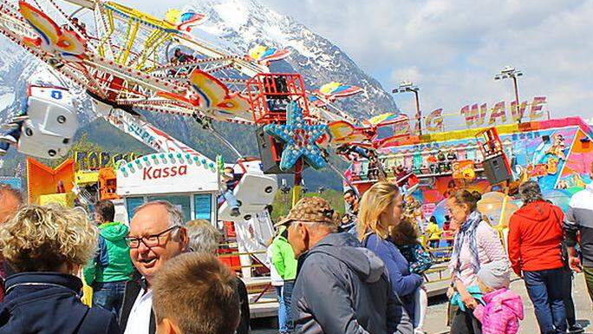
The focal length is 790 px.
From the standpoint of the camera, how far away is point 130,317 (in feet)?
11.0

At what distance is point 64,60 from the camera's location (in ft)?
52.2

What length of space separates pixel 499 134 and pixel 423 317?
37.7 m

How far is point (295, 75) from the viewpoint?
15.0m

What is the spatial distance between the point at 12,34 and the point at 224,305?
15.0 metres

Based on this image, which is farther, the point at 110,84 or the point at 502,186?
the point at 502,186

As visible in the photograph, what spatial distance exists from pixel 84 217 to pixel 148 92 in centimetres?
1436

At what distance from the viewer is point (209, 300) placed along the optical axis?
2.25m

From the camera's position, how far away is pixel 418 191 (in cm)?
4174

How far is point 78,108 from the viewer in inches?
634

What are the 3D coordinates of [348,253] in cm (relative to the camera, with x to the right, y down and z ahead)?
(23, 39, 361)

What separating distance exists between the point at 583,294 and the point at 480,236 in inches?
279

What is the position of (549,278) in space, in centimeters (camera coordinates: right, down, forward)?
(275, 121, 868)

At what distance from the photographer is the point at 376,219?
15.2 feet

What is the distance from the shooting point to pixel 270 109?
14123mm

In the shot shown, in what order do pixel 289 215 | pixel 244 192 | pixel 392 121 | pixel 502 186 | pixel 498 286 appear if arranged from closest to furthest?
pixel 289 215, pixel 498 286, pixel 244 192, pixel 392 121, pixel 502 186

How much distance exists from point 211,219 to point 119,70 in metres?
3.72

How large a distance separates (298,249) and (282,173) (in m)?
9.74

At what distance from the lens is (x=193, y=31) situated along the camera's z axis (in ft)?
63.5

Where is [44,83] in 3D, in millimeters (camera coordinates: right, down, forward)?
(-4825, -1594, 14889)

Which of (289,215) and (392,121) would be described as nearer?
(289,215)

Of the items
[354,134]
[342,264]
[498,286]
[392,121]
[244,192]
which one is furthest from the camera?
[392,121]

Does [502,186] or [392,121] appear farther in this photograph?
[502,186]
